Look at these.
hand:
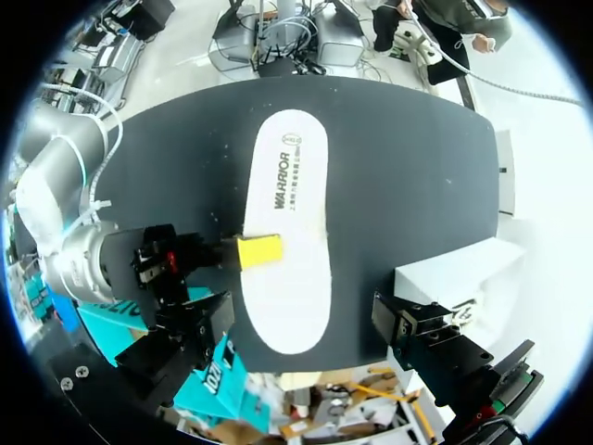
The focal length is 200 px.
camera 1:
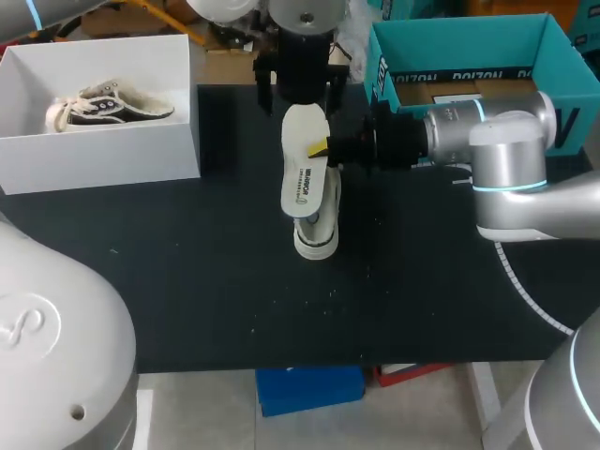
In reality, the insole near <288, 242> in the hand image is 7.3 centimetres wide.
